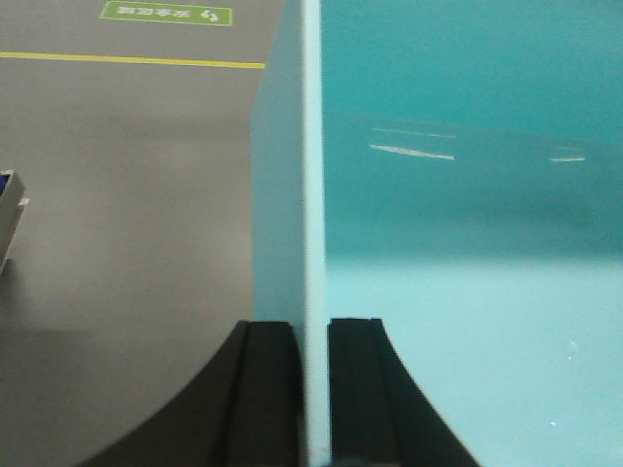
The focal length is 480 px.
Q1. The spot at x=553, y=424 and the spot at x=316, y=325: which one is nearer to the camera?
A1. The spot at x=316, y=325

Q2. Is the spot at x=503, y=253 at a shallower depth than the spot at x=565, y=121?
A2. Yep

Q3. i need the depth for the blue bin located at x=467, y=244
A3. 233 millimetres

